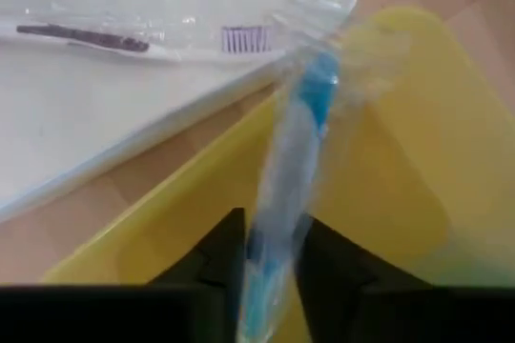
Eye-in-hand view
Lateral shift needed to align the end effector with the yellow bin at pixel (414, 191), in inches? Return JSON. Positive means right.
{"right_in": 3.2}

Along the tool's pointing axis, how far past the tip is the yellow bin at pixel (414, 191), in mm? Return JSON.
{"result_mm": 55}

